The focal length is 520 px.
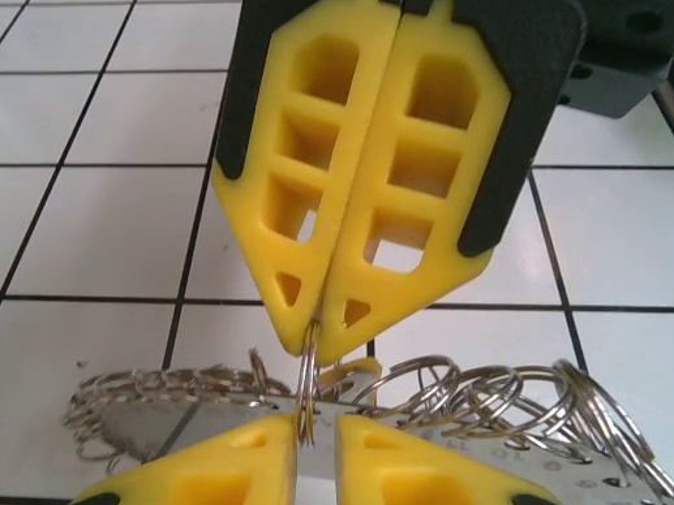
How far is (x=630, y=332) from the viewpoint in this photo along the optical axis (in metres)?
0.261

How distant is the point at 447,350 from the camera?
0.255 m

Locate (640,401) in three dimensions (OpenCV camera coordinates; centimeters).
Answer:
(13.8, 6.8, 24.1)

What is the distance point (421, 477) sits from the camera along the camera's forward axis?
0.073 meters

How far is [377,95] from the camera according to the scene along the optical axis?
0.275ft

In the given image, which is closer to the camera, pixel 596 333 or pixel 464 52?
pixel 464 52

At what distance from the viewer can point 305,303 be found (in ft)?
0.306

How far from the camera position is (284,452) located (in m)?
0.076

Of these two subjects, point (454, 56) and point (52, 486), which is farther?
point (52, 486)

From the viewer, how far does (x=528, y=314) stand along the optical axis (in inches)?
10.53

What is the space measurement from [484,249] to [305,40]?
45 mm

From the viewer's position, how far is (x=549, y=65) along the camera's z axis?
78mm

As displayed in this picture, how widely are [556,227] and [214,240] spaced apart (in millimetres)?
195

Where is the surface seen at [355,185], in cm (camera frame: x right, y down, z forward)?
(0.3, -1.1, 8.8)

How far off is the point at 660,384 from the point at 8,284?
337mm

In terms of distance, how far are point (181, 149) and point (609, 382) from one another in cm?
27.9

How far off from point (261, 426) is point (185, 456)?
0.014 m

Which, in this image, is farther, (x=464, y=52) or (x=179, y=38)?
(x=179, y=38)

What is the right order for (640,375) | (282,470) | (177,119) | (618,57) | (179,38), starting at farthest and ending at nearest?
(179,38) → (177,119) → (640,375) → (618,57) → (282,470)

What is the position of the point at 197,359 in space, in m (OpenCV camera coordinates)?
(-0.069, 0.053, 0.251)

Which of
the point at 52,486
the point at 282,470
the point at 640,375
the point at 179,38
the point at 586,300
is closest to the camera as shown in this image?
the point at 282,470

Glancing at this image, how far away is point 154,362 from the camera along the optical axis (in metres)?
0.250

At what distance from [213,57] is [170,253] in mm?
186
